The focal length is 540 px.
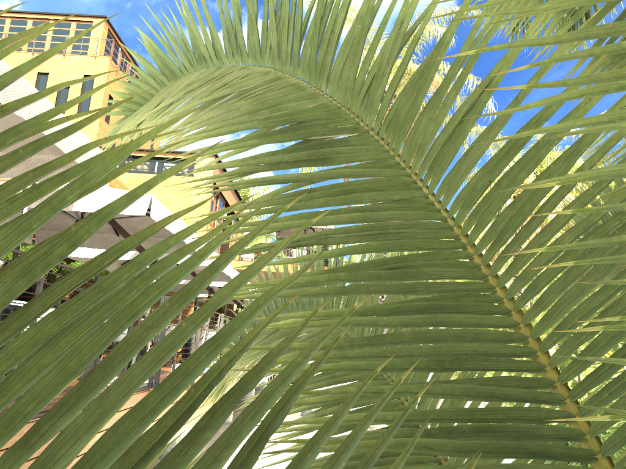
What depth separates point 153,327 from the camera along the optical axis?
0.41 metres

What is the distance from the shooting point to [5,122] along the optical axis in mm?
3906

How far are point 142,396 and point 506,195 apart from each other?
17.9 ft

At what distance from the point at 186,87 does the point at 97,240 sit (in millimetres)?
6668

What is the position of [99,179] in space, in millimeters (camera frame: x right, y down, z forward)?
(-185, -39, 470)

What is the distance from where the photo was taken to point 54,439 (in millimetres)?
337

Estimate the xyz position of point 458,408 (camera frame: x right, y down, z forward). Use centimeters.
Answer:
(15, 19, 55)

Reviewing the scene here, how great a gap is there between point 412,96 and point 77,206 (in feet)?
16.2

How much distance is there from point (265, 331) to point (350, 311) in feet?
4.51

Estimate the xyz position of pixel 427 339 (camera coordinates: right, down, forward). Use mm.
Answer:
(128, 130, 610)

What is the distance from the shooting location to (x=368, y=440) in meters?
0.49

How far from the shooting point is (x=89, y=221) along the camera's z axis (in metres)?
0.44

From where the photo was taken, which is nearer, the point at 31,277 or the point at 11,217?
the point at 31,277

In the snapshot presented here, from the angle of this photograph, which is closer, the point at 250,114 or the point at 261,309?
the point at 261,309

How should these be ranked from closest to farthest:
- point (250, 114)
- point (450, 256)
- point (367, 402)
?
point (450, 256)
point (250, 114)
point (367, 402)

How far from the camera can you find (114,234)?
24.8ft

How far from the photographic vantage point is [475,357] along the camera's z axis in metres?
0.59

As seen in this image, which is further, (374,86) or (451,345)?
(374,86)

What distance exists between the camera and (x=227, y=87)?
4.01 feet

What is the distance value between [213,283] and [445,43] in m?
11.3

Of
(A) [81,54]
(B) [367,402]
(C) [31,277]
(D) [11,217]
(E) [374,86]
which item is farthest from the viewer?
(A) [81,54]

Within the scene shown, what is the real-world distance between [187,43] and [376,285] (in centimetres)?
126

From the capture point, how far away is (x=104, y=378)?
38 cm
